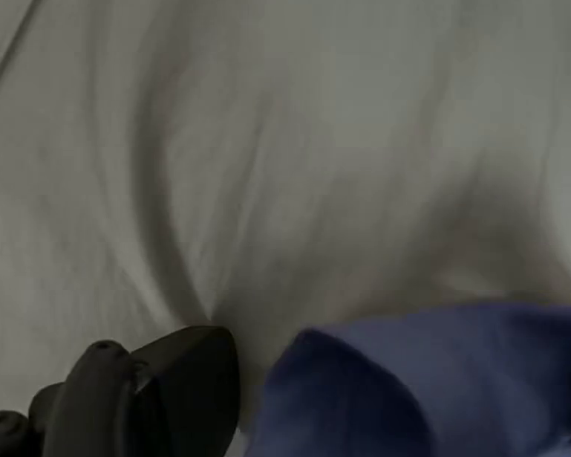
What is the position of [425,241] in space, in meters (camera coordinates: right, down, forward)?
(0.029, 0.003, 0.086)

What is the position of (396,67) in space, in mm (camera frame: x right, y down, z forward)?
(24, -36, 88)

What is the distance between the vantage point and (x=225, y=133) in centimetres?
9.1

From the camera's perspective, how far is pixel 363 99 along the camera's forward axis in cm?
8.8

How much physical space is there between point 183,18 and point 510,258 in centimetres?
9.5

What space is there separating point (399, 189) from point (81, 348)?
83mm

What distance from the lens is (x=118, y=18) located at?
95mm

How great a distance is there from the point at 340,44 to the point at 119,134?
55 millimetres

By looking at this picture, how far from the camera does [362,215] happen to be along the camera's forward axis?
0.088 metres

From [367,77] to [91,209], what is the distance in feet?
0.230

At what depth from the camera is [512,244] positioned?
8.4 centimetres

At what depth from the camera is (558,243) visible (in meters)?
0.083

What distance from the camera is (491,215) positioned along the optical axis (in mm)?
85

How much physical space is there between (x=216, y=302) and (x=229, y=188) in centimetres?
2.4

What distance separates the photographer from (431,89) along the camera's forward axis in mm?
87

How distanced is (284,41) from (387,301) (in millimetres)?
62

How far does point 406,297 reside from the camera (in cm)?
8.7

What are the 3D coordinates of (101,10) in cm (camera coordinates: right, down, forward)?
(-5.1, -5.2, 9.5)
